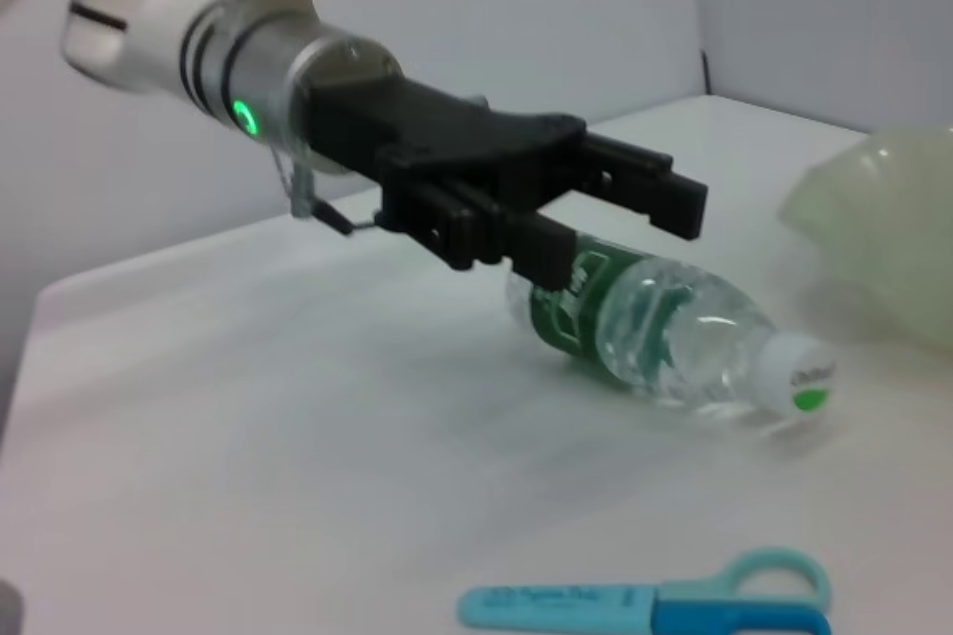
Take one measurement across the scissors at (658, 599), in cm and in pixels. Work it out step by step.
Actual size ~ 12.3 cm
Opposite edges: (460, 599), (830, 599)
Size in the image = 830 - 460 = 370 px
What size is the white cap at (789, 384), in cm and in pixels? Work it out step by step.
Actual size ~ 3.2 cm
Opposite edges: (781, 414), (804, 336)
Size in the image = sqrt((804 - 781)**2 + (414 - 336)**2) = 81 px
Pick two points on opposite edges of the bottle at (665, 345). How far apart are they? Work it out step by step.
Actual size ~ 6.0 cm
Opposite edges: (649, 396), (692, 267)
Size in the image = sqrt((692 - 649)**2 + (396 - 267)**2) = 136 px
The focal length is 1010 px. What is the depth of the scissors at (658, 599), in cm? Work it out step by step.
Depth = focal length * actual size / size in the image = 1010 * 12.3 / 370 = 33.6 cm
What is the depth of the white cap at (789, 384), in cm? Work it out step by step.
Depth = focal length * actual size / size in the image = 1010 * 3.2 / 81 = 39.9 cm
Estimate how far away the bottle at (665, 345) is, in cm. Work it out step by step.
Depth = focal length * actual size / size in the image = 1010 * 6.0 / 136 = 44.6 cm
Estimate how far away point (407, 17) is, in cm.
84.8
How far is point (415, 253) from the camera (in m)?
0.698
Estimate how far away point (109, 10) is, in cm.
43.4
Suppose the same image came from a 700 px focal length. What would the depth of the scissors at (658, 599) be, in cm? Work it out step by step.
Depth = focal length * actual size / size in the image = 700 * 12.3 / 370 = 23.3 cm
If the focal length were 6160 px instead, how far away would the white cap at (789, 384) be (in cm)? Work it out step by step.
Depth = focal length * actual size / size in the image = 6160 * 3.2 / 81 = 243.4 cm
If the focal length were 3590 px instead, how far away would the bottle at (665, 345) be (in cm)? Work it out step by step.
Depth = focal length * actual size / size in the image = 3590 * 6.0 / 136 = 158.4 cm
